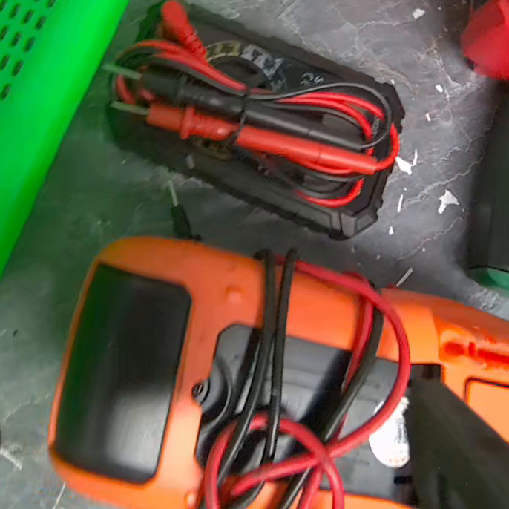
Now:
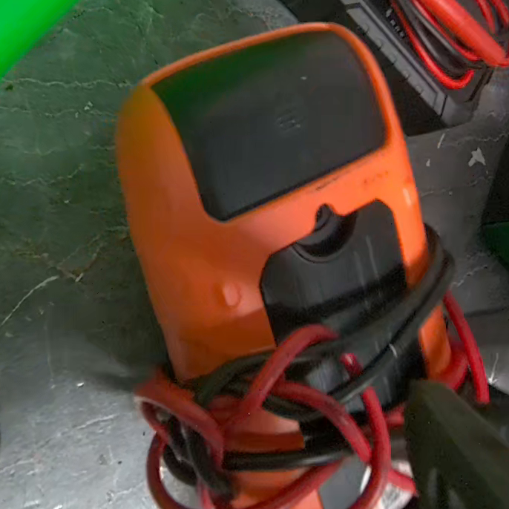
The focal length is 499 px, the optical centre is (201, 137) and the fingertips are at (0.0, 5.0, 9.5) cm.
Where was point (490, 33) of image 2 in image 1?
[354, 148]
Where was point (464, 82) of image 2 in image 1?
[354, 195]
